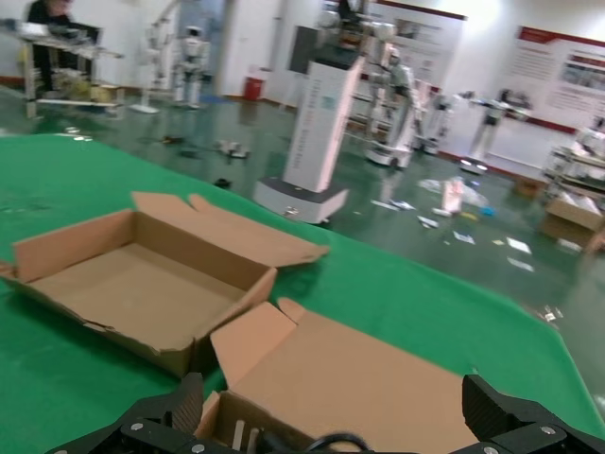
**Which sits further from the lens, pixel 384,183 or pixel 424,102?**
Of the two, pixel 424,102 and pixel 384,183, the farther is pixel 424,102.

**Estimate the distance between the camera and pixel 73,145.**
The distance between the lens and pixel 73,145 is 0.92 m.

**How far are pixel 384,183 and pixel 565,217 from each other?**
Going straight from pixel 384,183 to pixel 565,217 covers 2.07 m.

